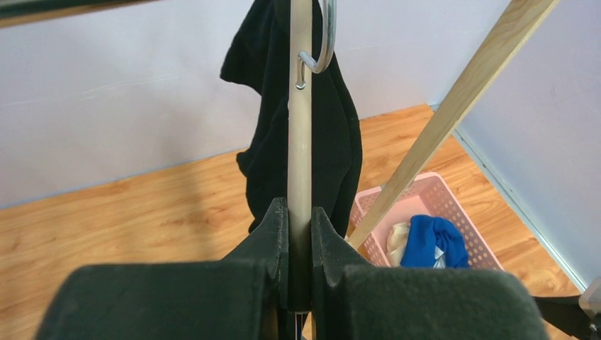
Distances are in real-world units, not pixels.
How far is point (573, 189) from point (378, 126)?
469 millimetres

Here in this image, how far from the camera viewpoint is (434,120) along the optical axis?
0.31 m

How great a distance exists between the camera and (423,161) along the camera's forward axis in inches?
13.49

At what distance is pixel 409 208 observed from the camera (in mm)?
695

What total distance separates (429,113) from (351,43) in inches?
15.85

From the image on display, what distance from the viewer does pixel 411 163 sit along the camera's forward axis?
14.12 inches

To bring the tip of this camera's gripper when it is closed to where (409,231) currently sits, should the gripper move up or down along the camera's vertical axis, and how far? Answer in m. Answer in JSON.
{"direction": "down", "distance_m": 0.092}

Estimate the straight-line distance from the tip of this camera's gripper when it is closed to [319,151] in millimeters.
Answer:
40

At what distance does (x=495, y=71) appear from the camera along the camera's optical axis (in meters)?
0.24

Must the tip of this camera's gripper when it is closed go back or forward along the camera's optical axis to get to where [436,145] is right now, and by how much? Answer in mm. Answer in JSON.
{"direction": "forward", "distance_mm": 168}

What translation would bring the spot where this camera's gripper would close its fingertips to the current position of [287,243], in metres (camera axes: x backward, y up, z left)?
(0.054, -0.003, 0.005)

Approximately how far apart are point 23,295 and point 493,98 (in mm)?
1095

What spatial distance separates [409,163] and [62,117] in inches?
20.66

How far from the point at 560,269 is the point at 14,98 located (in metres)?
1.05

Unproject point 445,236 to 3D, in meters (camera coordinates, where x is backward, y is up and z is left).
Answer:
(-0.564, -0.118, -0.258)

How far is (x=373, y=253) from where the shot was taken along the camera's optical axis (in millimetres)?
577

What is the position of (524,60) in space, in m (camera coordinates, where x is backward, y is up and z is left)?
(-0.712, 0.265, -0.514)

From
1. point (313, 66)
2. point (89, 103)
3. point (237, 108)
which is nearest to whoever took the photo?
point (313, 66)

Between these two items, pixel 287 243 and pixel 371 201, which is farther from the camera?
pixel 371 201

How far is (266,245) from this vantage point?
0.09 m

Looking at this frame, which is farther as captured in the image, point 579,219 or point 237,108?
point 579,219

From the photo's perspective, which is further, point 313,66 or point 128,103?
point 128,103

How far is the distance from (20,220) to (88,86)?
32.5 centimetres

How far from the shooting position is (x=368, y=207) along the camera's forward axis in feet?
2.12

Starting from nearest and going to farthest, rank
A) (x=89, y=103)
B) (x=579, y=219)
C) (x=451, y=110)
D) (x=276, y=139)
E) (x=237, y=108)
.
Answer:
(x=276, y=139)
(x=451, y=110)
(x=89, y=103)
(x=237, y=108)
(x=579, y=219)

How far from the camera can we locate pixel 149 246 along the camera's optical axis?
0.57 meters

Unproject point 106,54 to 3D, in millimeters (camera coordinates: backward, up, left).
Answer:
(-425, 166, 280)
